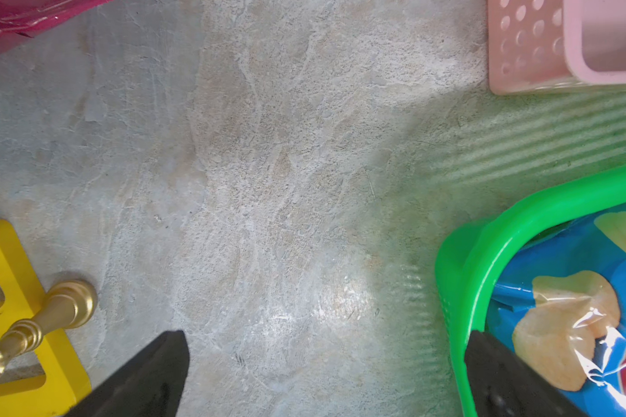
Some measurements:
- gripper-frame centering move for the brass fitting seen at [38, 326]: left by 0.163 m and down by 0.063 m
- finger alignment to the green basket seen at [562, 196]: right by 0.111 m and up by 0.012 m
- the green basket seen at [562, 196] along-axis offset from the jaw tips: 0.060 m
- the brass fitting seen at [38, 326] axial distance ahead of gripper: 0.052 m
